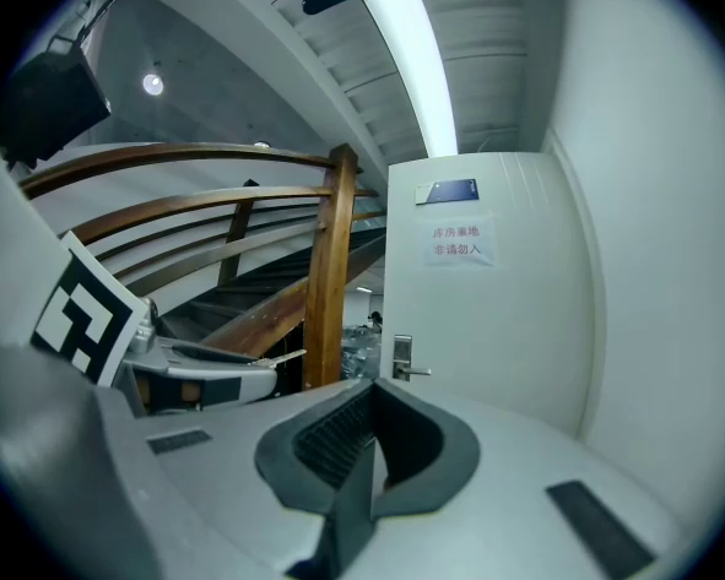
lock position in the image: (402, 358)
